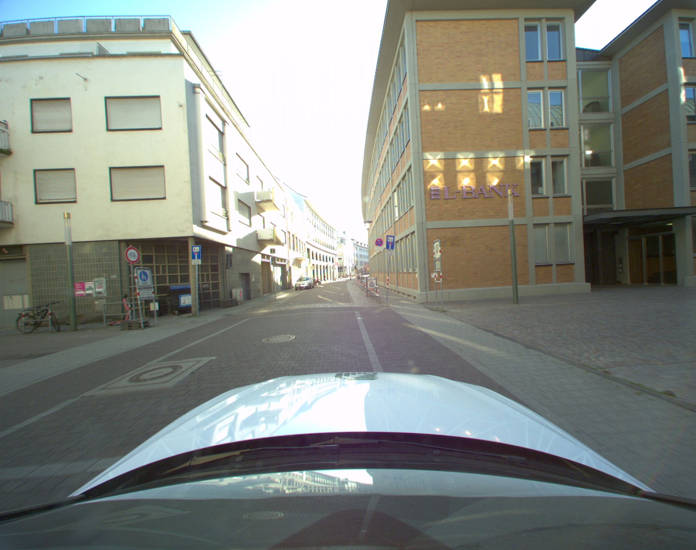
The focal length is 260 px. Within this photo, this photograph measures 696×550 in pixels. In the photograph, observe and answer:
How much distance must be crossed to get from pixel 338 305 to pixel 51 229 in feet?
43.2

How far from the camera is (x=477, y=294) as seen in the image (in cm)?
1209

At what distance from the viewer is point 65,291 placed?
11.7 m

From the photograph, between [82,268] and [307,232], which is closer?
[82,268]

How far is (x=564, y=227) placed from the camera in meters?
12.7

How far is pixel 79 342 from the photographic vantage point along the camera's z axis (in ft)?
25.4

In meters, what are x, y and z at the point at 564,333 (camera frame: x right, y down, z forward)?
(4.59, 1.28, 5.65)

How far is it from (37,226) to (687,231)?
3022cm

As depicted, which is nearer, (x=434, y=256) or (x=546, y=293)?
(x=434, y=256)

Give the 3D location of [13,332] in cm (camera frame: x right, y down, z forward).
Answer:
(-1400, 242, 1075)

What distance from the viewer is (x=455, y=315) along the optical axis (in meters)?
8.44

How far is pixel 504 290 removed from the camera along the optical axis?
12168 mm

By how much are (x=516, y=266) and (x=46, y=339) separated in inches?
667

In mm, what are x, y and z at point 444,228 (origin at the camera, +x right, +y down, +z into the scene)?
(4308, -2079, 12260)

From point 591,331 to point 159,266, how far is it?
54.2ft

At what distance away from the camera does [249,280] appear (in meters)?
18.9

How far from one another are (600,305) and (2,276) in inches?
973

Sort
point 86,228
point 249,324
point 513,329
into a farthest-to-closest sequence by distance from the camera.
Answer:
point 86,228 → point 249,324 → point 513,329

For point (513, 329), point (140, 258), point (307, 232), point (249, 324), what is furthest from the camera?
point (307, 232)

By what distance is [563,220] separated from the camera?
12486 millimetres

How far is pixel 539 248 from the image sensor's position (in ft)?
41.4

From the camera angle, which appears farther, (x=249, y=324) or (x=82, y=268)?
(x=82, y=268)

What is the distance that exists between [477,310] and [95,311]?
1617cm
